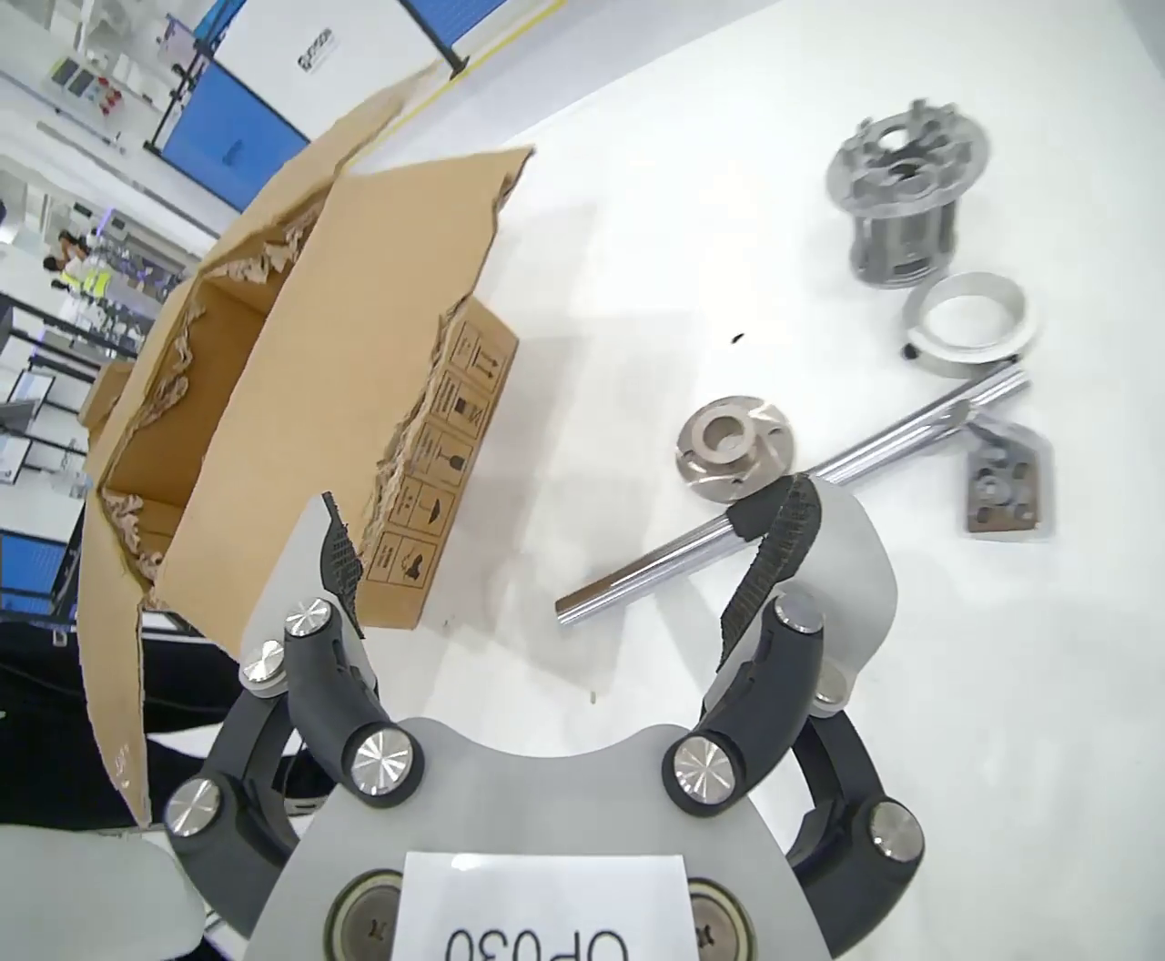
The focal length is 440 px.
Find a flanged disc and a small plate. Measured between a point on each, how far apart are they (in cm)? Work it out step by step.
Flanged disc: pixel (733, 441), depth ~ 21.3 cm
Small plate: pixel (1005, 485), depth ~ 15.2 cm
Gap in the image plane ~ 8.7 cm
Depth gap = 21.3 - 15.2 = 6.1 cm
Straight-line distance = sqrt(gap in the image plane**2 + depth gap**2) = sqrt(8.7**2 + 6.1**2) = 10.6 cm
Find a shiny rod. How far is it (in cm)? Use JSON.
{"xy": [859, 457], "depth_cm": 18.2}
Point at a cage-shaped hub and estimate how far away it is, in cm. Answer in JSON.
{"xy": [906, 195], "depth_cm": 15.8}
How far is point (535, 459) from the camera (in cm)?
30.4
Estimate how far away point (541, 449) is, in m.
0.304
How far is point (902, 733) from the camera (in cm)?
15.0
